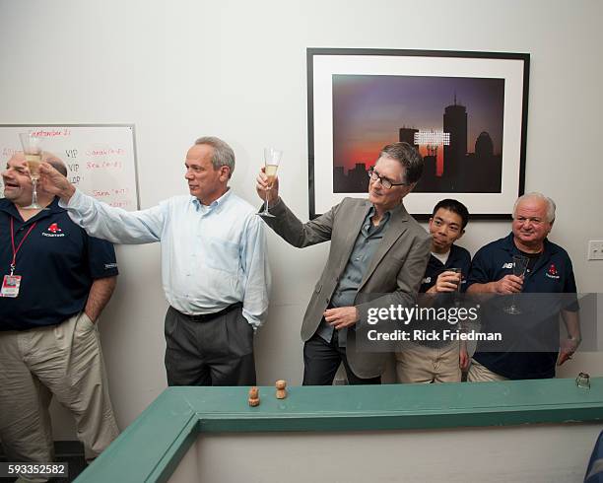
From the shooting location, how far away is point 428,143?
7.05 feet

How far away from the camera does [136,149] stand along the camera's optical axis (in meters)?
2.05

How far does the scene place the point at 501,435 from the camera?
3.05 feet

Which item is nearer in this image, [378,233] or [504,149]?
[378,233]

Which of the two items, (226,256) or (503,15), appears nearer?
(226,256)

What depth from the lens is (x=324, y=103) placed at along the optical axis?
2051mm

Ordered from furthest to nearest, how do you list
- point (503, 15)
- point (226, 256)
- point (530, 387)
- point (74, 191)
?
point (503, 15), point (226, 256), point (74, 191), point (530, 387)

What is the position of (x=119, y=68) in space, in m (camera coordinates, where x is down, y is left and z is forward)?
(-0.98, 1.03, 1.99)

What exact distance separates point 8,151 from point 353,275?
206 centimetres

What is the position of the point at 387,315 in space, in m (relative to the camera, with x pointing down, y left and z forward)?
(0.34, -0.40, 1.62)

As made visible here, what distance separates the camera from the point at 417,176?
5.17ft

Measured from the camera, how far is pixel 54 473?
195 centimetres

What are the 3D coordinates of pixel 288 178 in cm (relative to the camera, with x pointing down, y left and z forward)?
(-38, 8, 212)

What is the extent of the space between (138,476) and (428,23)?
8.01ft

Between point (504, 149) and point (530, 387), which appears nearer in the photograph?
point (530, 387)

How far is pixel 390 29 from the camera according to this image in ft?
6.67

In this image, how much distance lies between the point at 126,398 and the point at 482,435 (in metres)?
2.08

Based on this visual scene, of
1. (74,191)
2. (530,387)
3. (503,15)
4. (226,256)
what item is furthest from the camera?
(503,15)

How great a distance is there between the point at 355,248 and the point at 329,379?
26.9 inches

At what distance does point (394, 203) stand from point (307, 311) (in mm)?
687

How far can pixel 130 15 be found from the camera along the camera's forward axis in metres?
1.96

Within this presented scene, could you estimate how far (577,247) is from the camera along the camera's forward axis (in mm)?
2297

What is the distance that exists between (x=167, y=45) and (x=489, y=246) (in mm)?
2126
